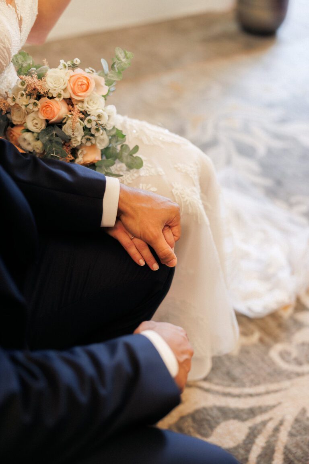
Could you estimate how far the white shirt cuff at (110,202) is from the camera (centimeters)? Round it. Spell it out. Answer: ninety-six centimetres
